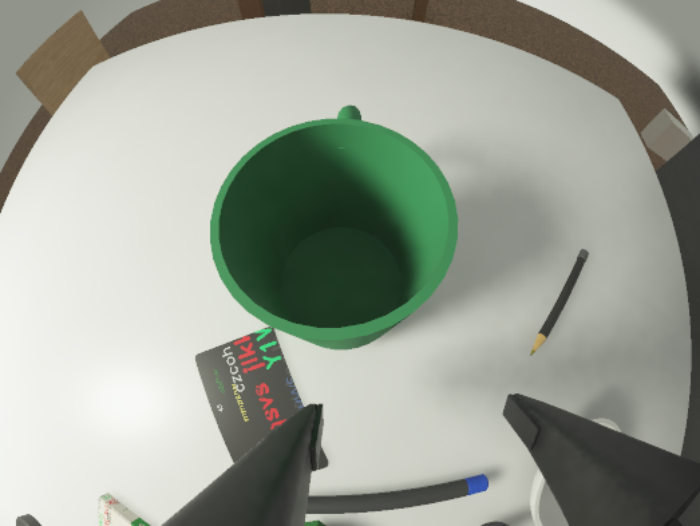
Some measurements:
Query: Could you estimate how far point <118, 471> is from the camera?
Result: roughly 0.116 metres
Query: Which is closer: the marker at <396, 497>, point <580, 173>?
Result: the marker at <396, 497>
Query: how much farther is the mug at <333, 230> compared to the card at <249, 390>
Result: roughly 0.027 metres
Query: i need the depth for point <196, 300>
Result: roughly 0.159 metres
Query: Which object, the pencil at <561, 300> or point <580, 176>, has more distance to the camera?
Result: point <580, 176>
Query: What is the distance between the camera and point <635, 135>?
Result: roughly 0.230 metres
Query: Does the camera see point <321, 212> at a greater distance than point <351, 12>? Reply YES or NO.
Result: NO
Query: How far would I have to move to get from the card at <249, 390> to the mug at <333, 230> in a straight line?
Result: roughly 0.104 metres
